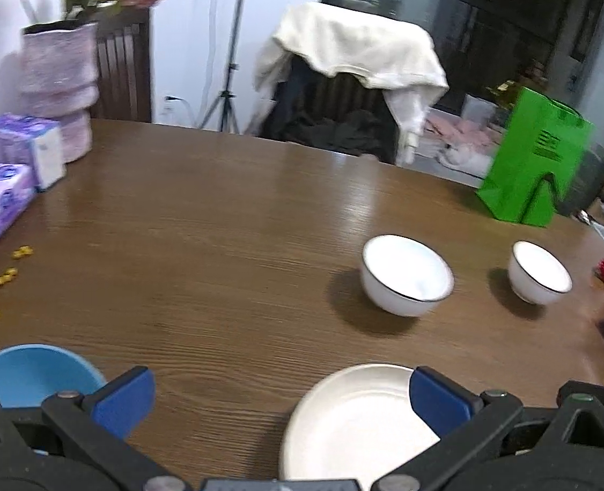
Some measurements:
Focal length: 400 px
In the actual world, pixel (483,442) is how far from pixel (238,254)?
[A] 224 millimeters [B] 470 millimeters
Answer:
[B]
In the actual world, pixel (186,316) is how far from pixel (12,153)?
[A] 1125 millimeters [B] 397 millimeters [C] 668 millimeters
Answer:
[B]
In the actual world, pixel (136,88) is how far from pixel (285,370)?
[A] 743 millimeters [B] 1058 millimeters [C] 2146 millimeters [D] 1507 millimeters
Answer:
[B]
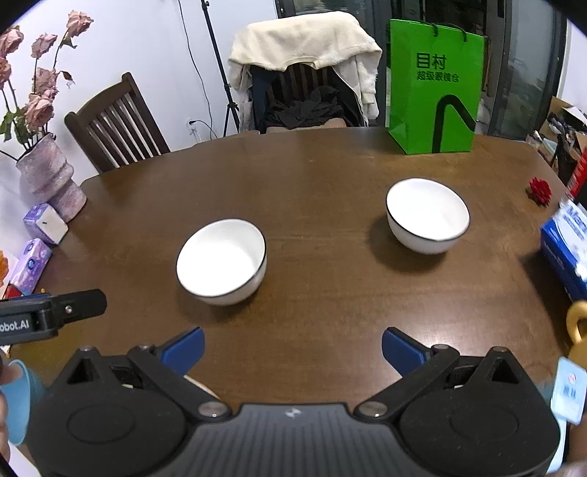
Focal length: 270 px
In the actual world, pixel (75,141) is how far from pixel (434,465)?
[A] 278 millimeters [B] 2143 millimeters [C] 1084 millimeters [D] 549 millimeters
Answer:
[C]
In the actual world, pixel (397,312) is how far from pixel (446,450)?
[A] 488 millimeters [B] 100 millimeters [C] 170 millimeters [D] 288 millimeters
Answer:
[D]
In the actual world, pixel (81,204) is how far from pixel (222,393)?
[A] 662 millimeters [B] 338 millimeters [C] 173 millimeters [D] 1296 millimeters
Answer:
[A]
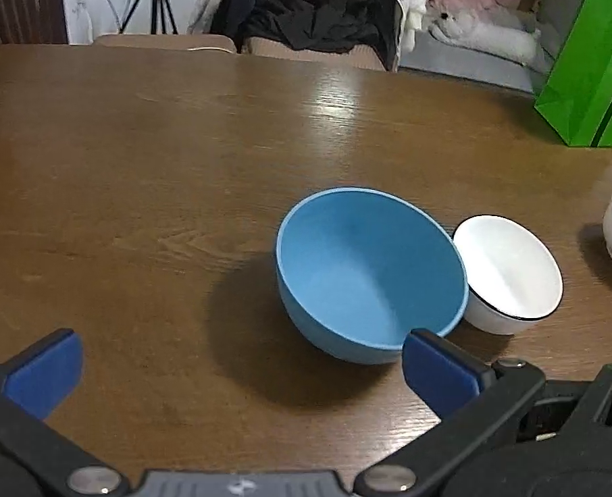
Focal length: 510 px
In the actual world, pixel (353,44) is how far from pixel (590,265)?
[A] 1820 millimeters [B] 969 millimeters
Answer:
[B]
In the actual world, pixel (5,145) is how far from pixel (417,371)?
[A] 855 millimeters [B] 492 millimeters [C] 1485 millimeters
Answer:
[B]
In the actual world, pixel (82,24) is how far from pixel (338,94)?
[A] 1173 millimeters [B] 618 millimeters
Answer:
[A]
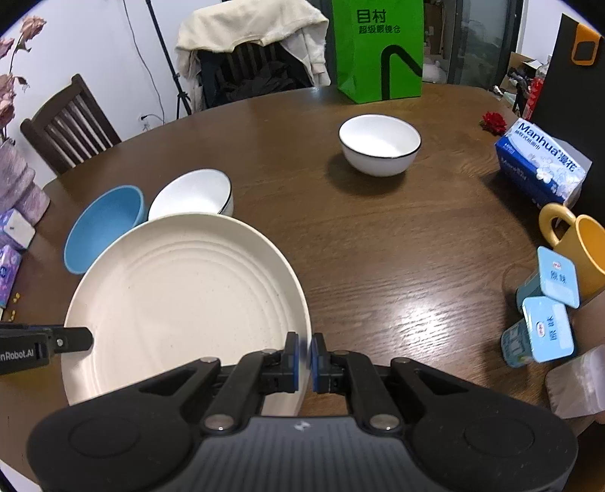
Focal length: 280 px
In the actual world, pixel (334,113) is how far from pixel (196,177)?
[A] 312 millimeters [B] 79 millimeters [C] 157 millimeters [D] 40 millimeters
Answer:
[A]
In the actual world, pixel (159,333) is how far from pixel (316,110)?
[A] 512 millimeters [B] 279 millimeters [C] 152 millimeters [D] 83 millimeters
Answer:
[A]
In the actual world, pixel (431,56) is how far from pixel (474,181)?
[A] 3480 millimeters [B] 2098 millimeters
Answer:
[A]
